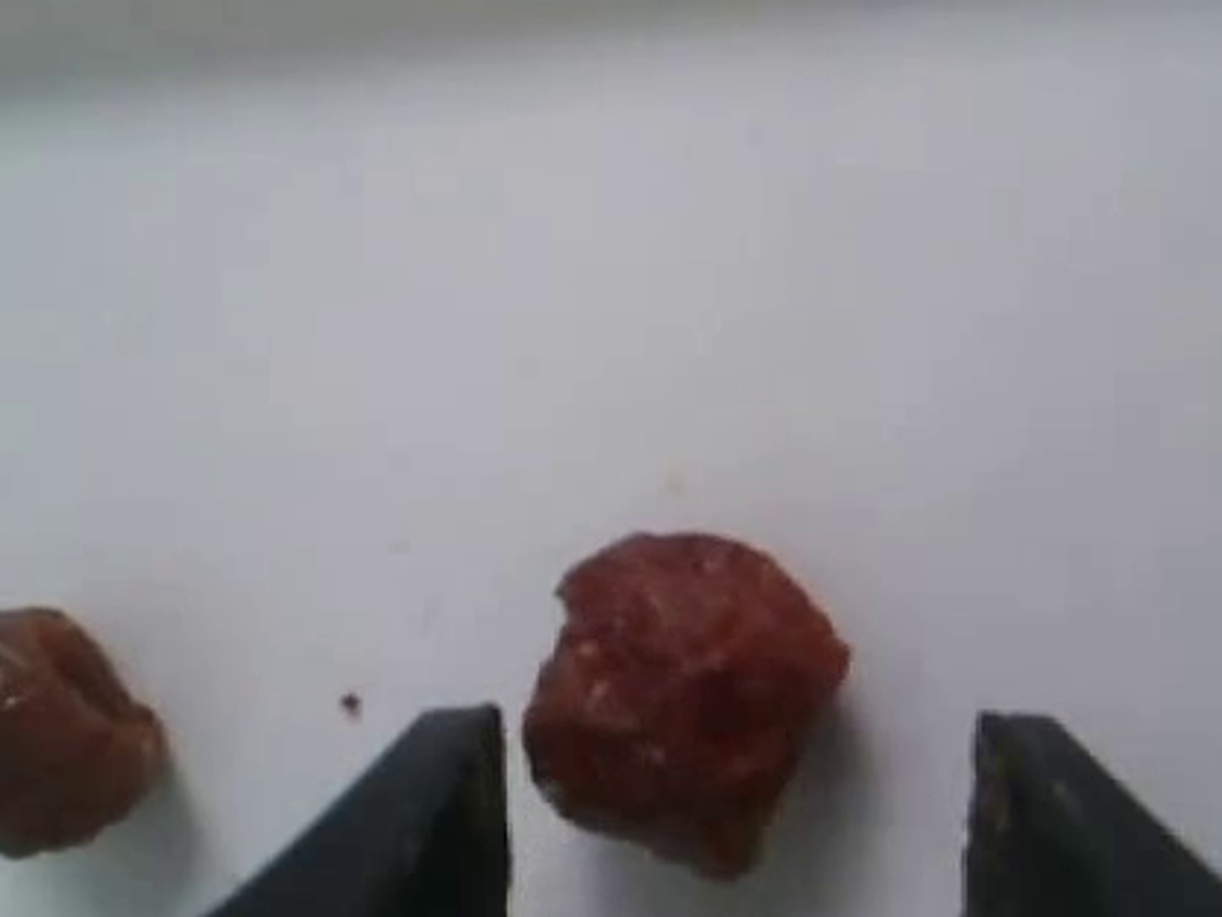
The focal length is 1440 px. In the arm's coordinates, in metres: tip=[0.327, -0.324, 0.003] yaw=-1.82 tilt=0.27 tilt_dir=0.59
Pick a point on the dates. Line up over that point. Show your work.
Dates: pixel (678, 695)
Where the gripper would land: (753, 816)
Offset right in the image ≈ -0.006 m
Offset up in the image ≈ 0.011 m
Image right, in the arm's axes = (cos(yaw), sin(yaw)) = (cos(-1.82), sin(-1.82)) = (-0.247, -0.969)
Image up, in the arm's axes = (-sin(yaw), cos(yaw)) = (0.969, -0.247)
Move = offset right × image right + offset up × image up = -0.006 × (-0.247, -0.969) + 0.011 × (0.969, -0.247) = (0.012, 0.003) m
Goal = tip + move = (0.327, -0.324) + (0.012, 0.003) = (0.339, -0.321) m
Length of the move = √(0.012² + 0.003²) = 0.012 m
Lined up before the move (within 0.02 m)? 0.012 < 0.02, so yes
